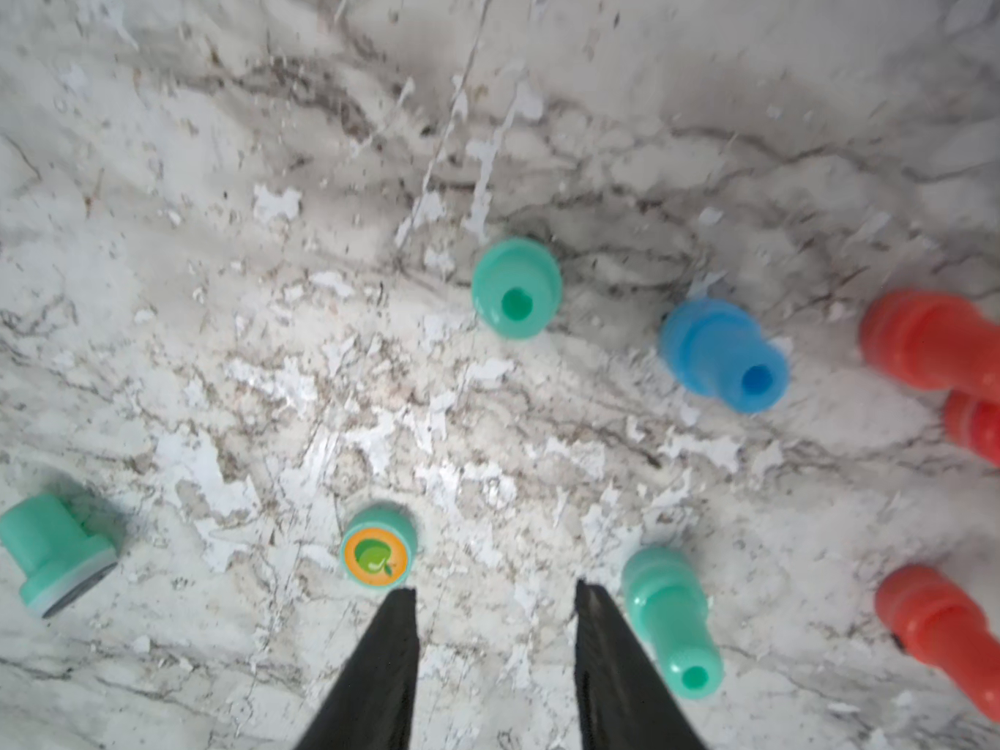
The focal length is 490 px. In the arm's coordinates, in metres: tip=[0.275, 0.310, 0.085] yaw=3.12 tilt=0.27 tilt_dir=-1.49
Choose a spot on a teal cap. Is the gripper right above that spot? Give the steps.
Teal cap: pixel (62, 557)
Spot straight below the gripper: (492, 453)
Offset right in the image ≈ -0.143 m
Offset up in the image ≈ -0.030 m
Image right, in the arm's axes = (cos(yaw), sin(yaw)) = (cos(3.12), sin(3.12)) = (-1.000, 0.022)
Image up, in the arm's axes = (-sin(yaw), cos(yaw)) = (-0.022, -1.000)
Move = offset right × image right + offset up × image up = -0.143 × (-1.000, 0.022) + (-0.030) × (-0.022, -1.000) = (0.144, 0.027) m
Target = tip + move = (0.275, 0.310) + (0.144, 0.027) = (0.419, 0.337) m
Distance to move = √(0.144² + 0.027²) = 0.147 m
Lined up (within 0.02 m)? 0.147 ≥ 0.02, so no
